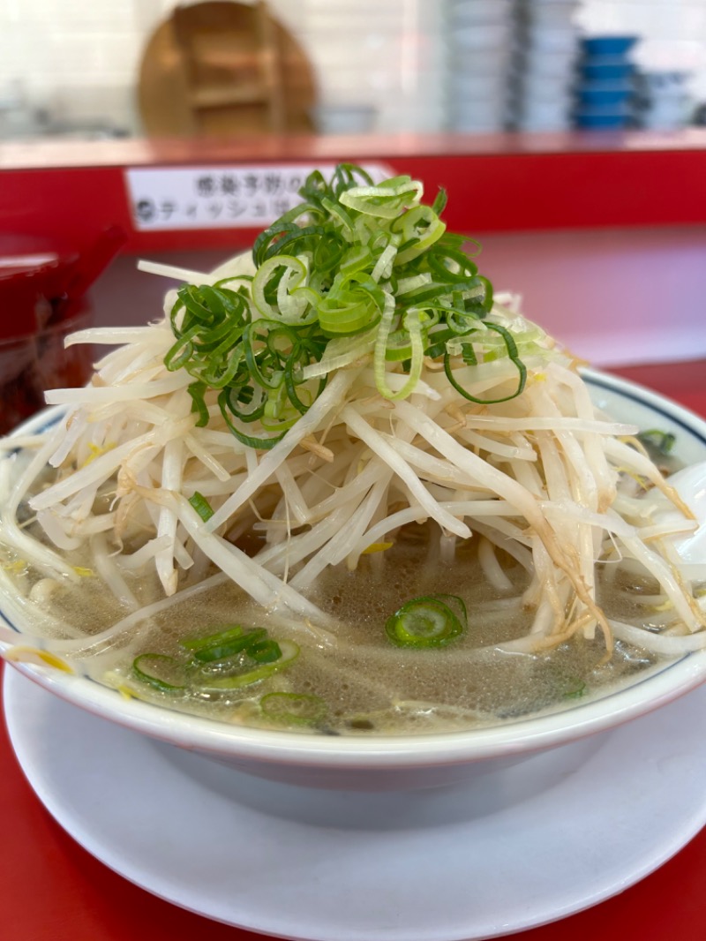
The real width of the stacked blue bowl at x=605, y=83 is roughly 0.11 m.
Measured from the camera, the stacked blue bowl at x=605, y=83 is 2.18 m away.
Judging from the image, the stacked blue bowl at x=605, y=83 is about 0.19 m long.
